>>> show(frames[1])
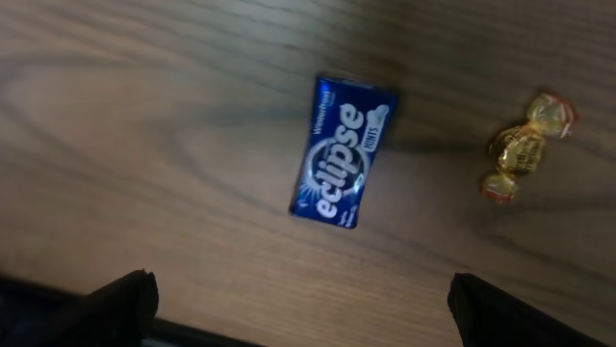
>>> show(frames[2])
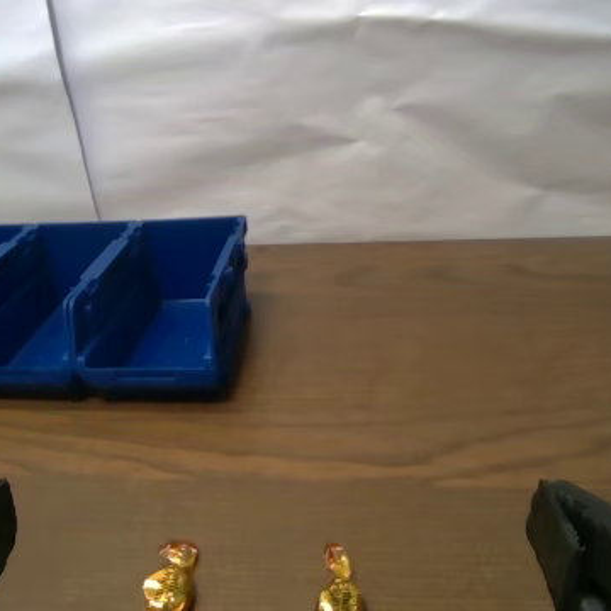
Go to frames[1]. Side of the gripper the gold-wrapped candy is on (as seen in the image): right
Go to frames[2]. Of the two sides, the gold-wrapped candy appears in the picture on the left.
